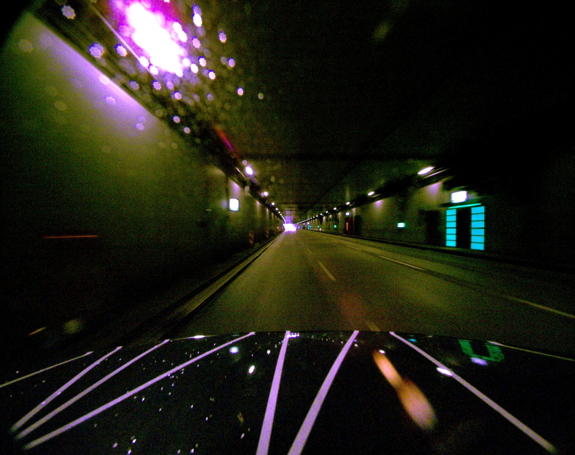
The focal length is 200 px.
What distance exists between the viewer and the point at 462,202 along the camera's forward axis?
1057 centimetres

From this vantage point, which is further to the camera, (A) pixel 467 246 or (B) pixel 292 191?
(B) pixel 292 191

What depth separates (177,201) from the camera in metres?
5.88

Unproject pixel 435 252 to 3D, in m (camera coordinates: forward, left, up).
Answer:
(10.55, -7.69, -1.21)

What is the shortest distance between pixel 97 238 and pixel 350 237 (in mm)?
24221

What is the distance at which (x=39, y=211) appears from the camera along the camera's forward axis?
8.73 ft

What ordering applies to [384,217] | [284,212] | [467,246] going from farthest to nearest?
[284,212] → [384,217] → [467,246]

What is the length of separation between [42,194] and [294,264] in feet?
25.6

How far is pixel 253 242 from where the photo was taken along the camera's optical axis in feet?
57.8

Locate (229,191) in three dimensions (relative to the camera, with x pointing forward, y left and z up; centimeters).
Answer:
(1071, 316, 202)

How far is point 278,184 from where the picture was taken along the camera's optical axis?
654 inches

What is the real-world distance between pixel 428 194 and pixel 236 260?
1301cm

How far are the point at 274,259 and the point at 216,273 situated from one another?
405cm

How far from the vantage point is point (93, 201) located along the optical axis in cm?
337

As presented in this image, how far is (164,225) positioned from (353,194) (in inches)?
830

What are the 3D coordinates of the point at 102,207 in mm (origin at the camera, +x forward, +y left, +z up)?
(3545, 3265, 396)

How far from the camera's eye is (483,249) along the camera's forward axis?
31.8 feet

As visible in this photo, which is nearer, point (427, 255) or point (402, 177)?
point (427, 255)

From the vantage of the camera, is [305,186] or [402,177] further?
[305,186]

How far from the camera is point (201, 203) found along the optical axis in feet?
24.6

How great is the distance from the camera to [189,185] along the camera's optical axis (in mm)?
6524

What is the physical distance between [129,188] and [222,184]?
5.78m

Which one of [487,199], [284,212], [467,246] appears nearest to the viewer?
[487,199]
